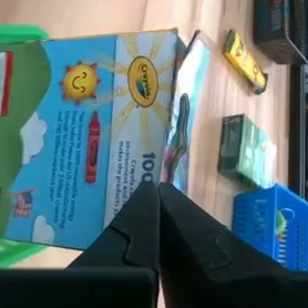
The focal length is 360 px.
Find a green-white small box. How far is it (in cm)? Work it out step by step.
Pixel: (247, 151)
Edges: (245, 181), (250, 119)
Size in the image = √((250 - 245)² + (181 - 119)²) = 62 px
True size ≈ 7.6 cm
Depth = focal length × true size / size in the image = 360 × 7.6 / 62 = 44.1 cm
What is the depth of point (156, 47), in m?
0.123
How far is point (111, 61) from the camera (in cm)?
12.7
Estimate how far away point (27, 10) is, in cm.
25.6
